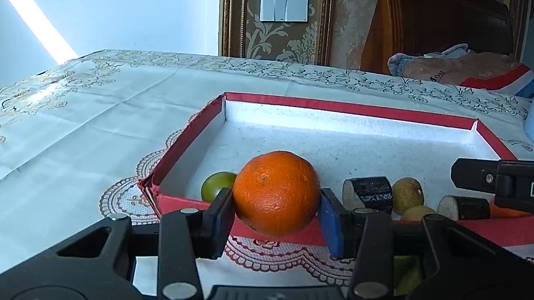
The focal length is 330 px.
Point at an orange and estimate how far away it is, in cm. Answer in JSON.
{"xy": [275, 189], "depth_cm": 13.7}
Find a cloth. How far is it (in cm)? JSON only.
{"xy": [29, 166], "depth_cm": 25.3}
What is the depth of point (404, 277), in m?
0.154
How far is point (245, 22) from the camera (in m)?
0.940
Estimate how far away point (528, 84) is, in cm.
138.3
